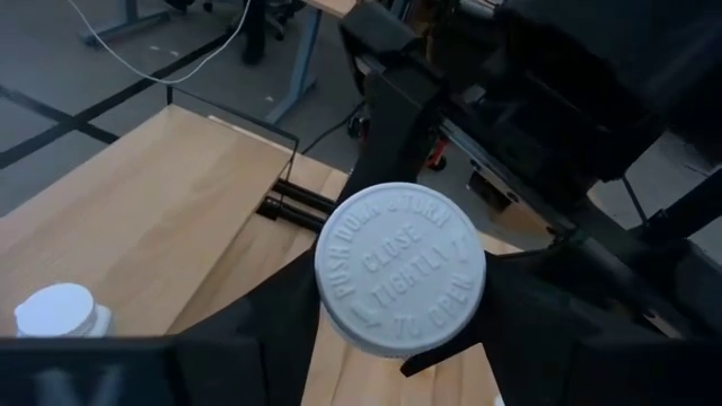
**Distance, the white bottle at x=61, y=311 to the cap at x=399, y=252, in inches? Roughly is fine. Digits only.**
10

**Seen from the camera, which is farther off, the white bottle at x=61, y=311 or the cap at x=399, y=252?**
white bottle

**Check whether the width of the cap at x=399, y=252 is under 3.4 inches. Reply YES or NO.**
YES

